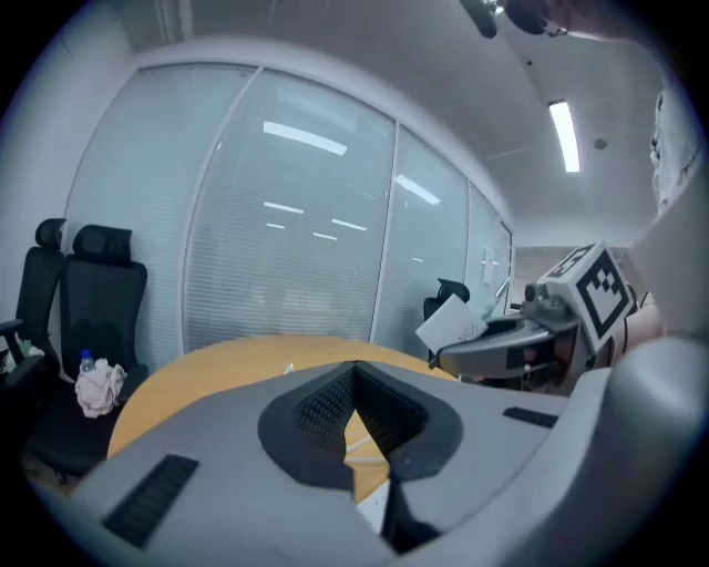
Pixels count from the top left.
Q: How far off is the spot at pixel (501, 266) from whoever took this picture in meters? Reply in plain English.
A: Maybe 2.098 m.
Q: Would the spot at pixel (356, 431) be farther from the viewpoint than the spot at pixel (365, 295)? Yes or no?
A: No
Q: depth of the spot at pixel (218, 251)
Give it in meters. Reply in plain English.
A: About 0.644 m.
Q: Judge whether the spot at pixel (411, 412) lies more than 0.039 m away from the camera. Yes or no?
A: Yes
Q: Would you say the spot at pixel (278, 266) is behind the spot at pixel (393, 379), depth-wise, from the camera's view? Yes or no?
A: Yes
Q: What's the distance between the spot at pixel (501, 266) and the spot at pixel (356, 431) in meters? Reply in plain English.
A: Best guess: 2.963 m.
